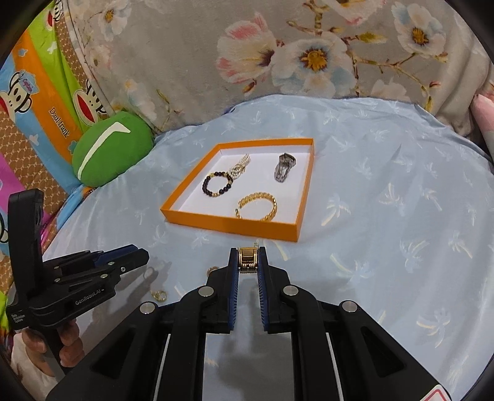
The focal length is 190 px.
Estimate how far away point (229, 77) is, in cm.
44.0
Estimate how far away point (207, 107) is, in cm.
53.7
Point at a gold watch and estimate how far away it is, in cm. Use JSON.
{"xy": [247, 261], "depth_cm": 11.6}
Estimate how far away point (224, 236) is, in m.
0.24
